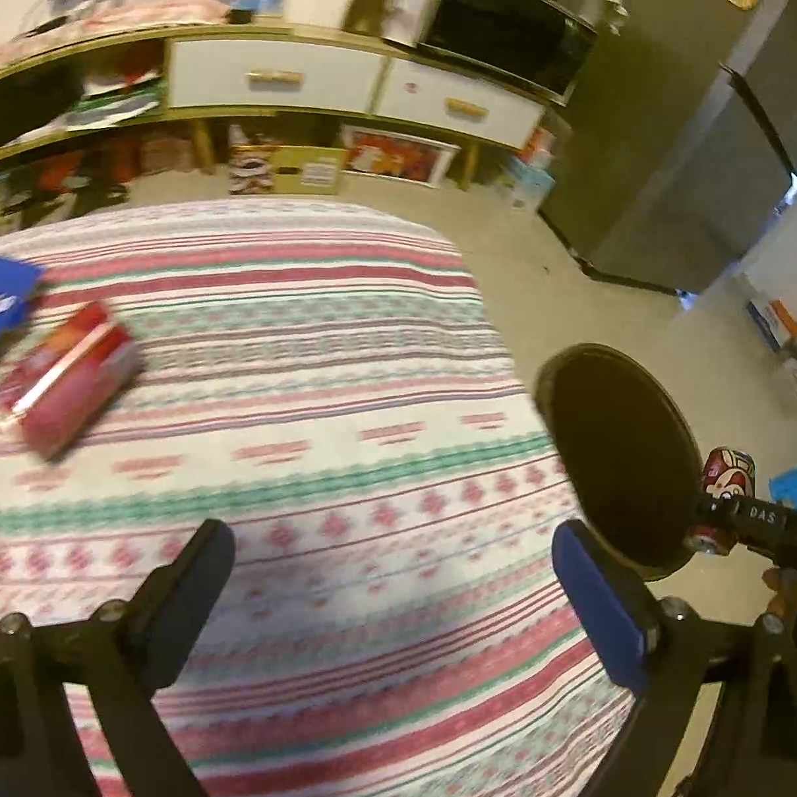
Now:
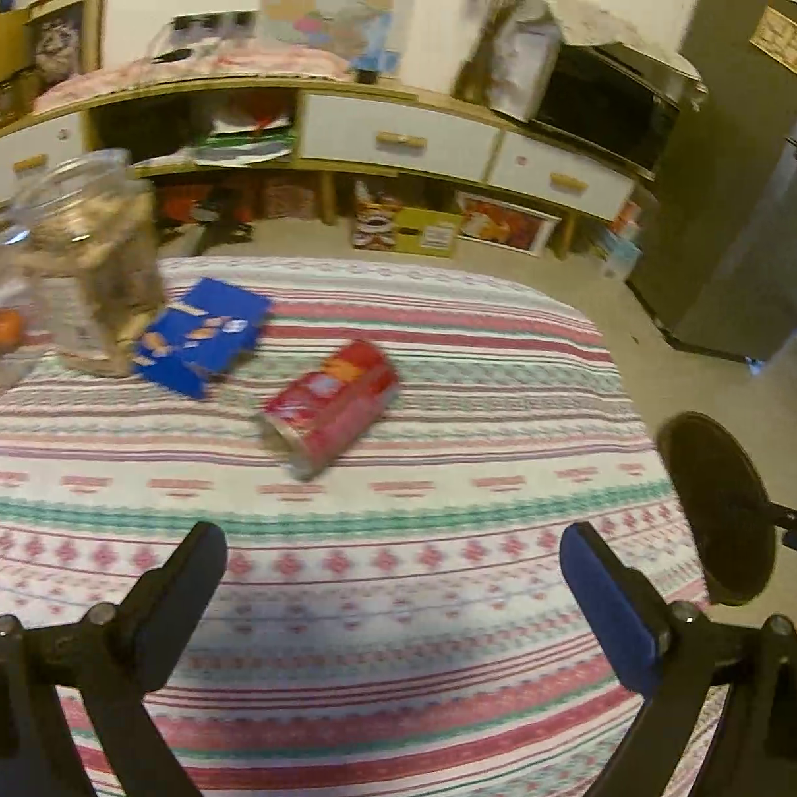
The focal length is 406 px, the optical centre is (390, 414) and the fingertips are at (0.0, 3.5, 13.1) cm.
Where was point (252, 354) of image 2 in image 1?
[24, 330]
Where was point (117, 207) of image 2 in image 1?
out of view
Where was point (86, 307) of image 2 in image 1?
out of view
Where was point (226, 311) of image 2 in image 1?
[2, 290]
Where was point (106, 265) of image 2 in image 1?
out of view
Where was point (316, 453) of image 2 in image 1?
[33, 435]
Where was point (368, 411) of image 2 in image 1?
[91, 381]
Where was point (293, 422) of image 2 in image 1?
[11, 405]
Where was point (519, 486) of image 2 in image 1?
[300, 454]
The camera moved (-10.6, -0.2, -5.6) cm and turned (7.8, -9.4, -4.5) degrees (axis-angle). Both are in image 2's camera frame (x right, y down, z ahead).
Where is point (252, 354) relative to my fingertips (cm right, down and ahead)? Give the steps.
In image 1: (24, 330)
Lens distortion: too large to triangulate
Depth by eye ~ 28.7 cm
Right of the camera ~ -10.3 cm
Down from the camera ~ -4.4 cm
From the fingertips = (right, down, depth) - fingertips = (-10.3, -4.4, 28.7) - (0.0, 3.5, 13.1) = (-10.3, -7.9, 15.6) cm
Between the fingers? no
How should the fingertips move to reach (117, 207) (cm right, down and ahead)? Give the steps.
In image 1: out of view, so can't triangulate
Depth by eye ~ 18.3 cm
Right of the camera ~ -16.9 cm
Down from the camera ~ -12.7 cm
From the fingertips = (right, down, depth) - fingertips = (-16.9, -12.7, 18.3) - (0.0, 3.5, 13.1) = (-16.9, -16.2, 5.2) cm
Between the fingers? no
